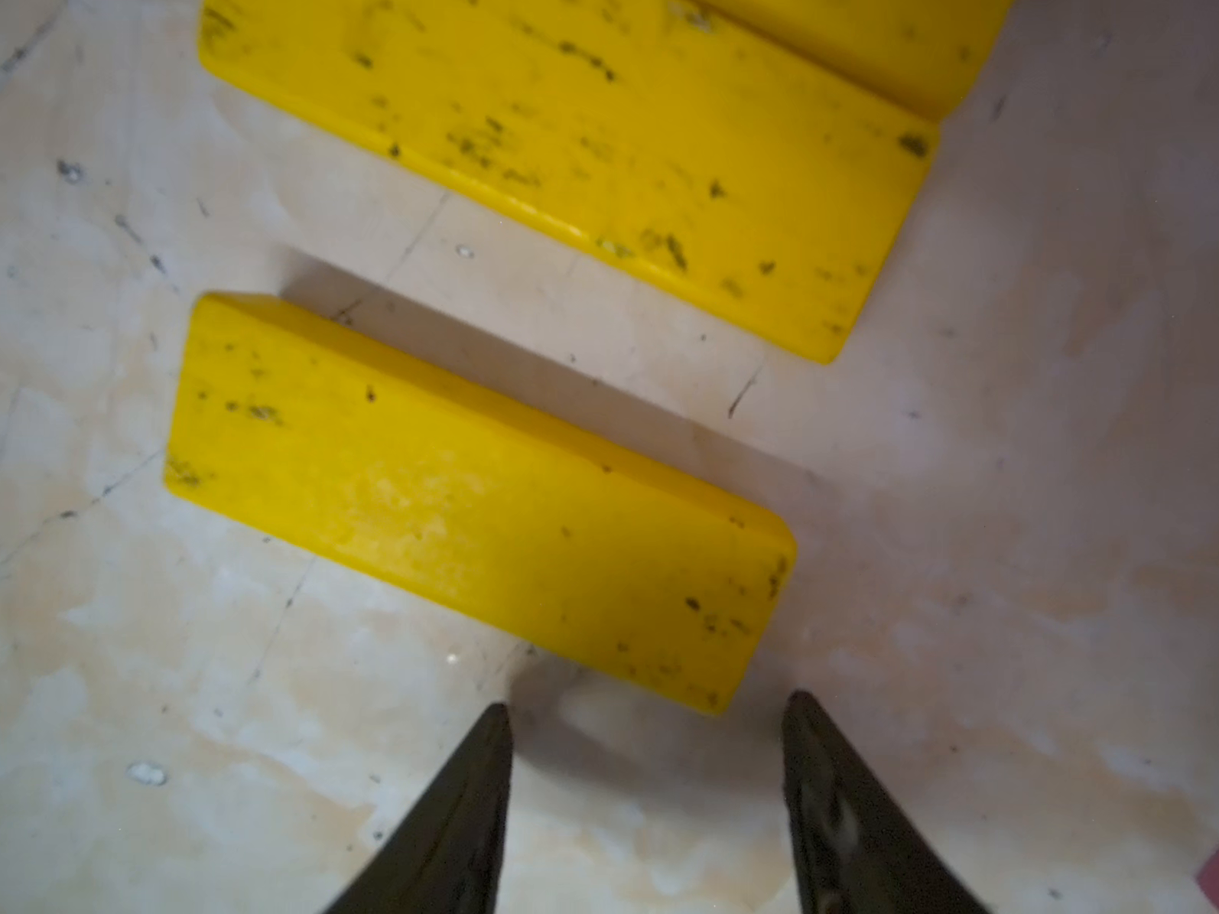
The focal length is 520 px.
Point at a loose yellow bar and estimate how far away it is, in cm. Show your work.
Position in the image: (476, 505)
Edges: (180, 377), (767, 623)
Apparent size = sqrt((767 - 180)**2 + (623 - 377)**2) = 636 px
Physical size ~ 9.3 cm
Distance from the camera = focal length * physical size / apparent size = 520 * 9.3 / 636 = 7.6 cm
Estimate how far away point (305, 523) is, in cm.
7.8
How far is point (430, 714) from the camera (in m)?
0.102
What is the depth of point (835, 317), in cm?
6.9
